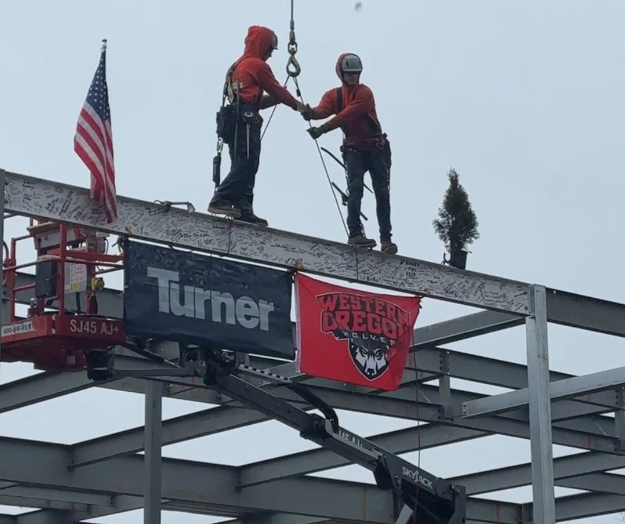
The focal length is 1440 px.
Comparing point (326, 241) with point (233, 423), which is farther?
point (233, 423)

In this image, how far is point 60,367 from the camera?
44.5 ft

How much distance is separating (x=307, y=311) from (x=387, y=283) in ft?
3.48

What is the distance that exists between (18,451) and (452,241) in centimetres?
757

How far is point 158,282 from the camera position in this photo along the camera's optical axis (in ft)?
42.9

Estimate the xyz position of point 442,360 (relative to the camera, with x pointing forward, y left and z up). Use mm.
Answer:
(19329, -1738, -1315)

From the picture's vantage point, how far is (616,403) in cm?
2044

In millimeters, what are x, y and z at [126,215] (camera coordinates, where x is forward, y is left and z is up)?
(12947, 1666, 413)

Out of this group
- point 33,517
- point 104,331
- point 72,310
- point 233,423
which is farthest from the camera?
point 33,517

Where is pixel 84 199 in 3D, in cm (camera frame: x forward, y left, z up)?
(1256, 198, 54)

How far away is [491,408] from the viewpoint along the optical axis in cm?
1909

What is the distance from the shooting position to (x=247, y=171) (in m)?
14.3

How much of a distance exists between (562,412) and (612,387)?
2784mm

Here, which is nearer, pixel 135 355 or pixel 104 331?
pixel 104 331

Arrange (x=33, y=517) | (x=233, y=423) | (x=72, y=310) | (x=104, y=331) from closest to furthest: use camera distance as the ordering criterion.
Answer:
(x=104, y=331), (x=72, y=310), (x=233, y=423), (x=33, y=517)

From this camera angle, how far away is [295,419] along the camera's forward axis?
14.6 meters

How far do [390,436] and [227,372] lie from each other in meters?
9.10

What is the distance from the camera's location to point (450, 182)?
16328mm

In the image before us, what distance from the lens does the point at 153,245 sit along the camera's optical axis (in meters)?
13.1

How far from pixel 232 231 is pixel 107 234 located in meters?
1.29

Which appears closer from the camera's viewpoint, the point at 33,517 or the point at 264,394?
the point at 264,394

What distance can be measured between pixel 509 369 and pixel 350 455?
5.56 meters

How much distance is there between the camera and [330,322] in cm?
1450
